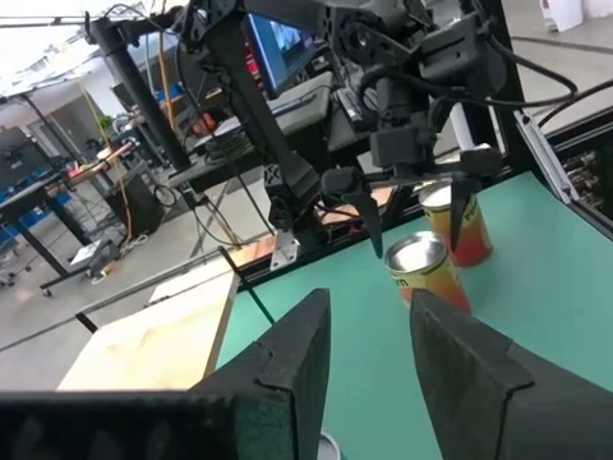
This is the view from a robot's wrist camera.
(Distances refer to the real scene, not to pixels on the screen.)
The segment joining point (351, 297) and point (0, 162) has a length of 423 cm.
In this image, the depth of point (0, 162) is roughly 375 cm.
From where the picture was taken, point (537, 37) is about 394 cm away.
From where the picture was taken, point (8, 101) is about 463 cm away.
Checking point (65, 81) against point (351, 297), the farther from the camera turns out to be point (65, 81).
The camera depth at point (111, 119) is 482 cm.
